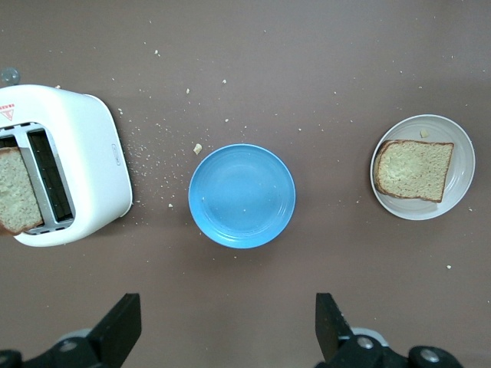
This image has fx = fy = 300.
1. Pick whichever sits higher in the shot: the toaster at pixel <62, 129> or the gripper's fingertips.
The toaster at pixel <62, 129>.
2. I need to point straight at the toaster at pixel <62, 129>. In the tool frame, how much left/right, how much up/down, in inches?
Left: 9.3 inches and up: 4.6 inches.
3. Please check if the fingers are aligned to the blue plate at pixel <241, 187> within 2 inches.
Yes.
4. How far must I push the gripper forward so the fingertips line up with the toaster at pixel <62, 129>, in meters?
Approx. 0.239 meters.
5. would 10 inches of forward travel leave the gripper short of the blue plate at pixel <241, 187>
Yes.
